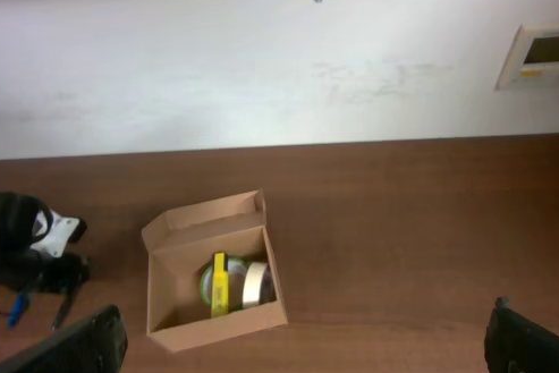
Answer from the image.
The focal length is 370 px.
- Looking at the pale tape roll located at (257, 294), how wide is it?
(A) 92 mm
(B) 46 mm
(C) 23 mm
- (B)
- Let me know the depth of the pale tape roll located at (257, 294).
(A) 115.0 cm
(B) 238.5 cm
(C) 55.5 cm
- (C)
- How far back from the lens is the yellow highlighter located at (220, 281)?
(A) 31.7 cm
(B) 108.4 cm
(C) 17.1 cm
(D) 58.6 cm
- (D)
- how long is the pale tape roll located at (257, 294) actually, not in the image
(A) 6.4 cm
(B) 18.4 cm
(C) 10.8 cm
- (A)
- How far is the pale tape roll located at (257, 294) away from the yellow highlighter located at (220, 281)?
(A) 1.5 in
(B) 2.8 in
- (B)
